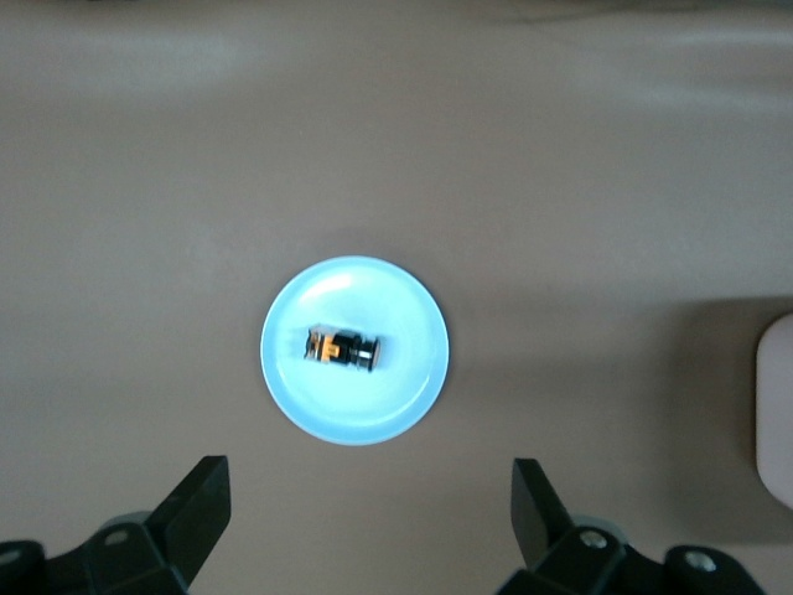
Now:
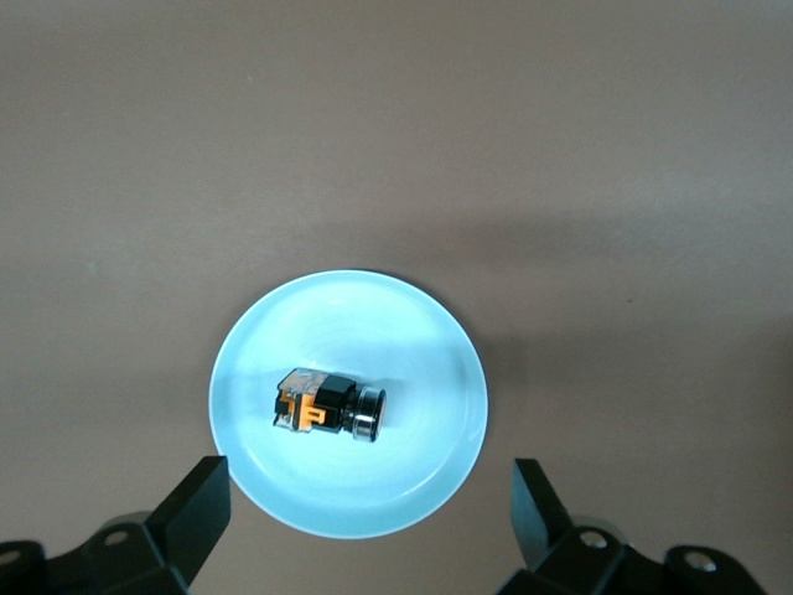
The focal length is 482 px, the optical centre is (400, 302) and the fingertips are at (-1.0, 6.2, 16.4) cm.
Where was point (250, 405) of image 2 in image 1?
[288, 348]
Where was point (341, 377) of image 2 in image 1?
[350, 330]
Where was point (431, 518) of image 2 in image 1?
[409, 432]
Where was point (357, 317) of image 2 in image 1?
[363, 290]
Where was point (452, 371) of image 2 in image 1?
[426, 330]
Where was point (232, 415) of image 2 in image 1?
[275, 354]
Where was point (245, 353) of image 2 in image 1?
[287, 312]
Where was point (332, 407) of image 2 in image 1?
[344, 345]
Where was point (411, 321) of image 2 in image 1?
[400, 295]
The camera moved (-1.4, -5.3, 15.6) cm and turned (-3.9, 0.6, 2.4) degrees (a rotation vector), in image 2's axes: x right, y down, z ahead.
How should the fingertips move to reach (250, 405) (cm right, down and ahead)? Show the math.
In image 1: (288, 348)
Lens distortion: small
Without the rotation = (288, 348) rotated by (3.9, -0.6, -2.4) degrees = (285, 320)
Disparity in y = 320 − 405 = -85 px
Pixels from centre = 320 − 302 = 18 px
Depth = (focal length × move down − pixels from centre × move ahead) ÷ disparity = (482 × (-5.3) − 18 × 15.6) ÷ (-85) = (-2554.6 − 280.8) ÷ (-85) = -2835.4 ÷ (-85) = 33.4 cm
Right of the camera = (x − centre x) × depth ÷ focal length = (250 − 400) × 33.4 ÷ 482 = -10.4 cm
Down from the camera = (y − centre y) × depth ÷ focal length = (405 − 302) × 33.4 ÷ 482 = 7.1 cm
Offset = (right, down, depth) − fingertips = (-10.4, 7.1, 33.4) − (-1.0, 6.2, 16.4) = (-9.4, 0.9, 17.0) cm
Would the fingertips close on that exact spot? no
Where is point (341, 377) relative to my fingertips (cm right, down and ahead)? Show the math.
In image 1: (350, 330)
Lens distortion: small
Without the rotation = (350, 330) rotated by (3.9, -0.6, -2.4) degrees = (346, 299)
Disparity in y = 299 − 377 = -78 px
Pixels from centre = 299 − 302 = -3 px
Depth = (focal length × move down − pixels from centre × move ahead) ÷ disparity = (482 × (-5.3) − (-3) × 15.6) ÷ (-78) = (-2554.6 − (-46.8)) ÷ (-78) = -2507.8 ÷ (-78) = 32.2 cm
Right of the camera = (x − centre x) × depth ÷ focal length = (341 − 400) × 32.2 ÷ 482 = -3.9 cm
Down from the camera = (y − centre y) × depth ÷ focal length = (377 − 302) × 32.2 ÷ 482 = 5.0 cm
Offset = (right, down, depth) − fingertips = (-3.9, 5.0, 32.2) − (-1.0, 6.2, 16.4) = (-2.9, -1.2, 15.8) cm
Would the fingertips close on that exact spot? no
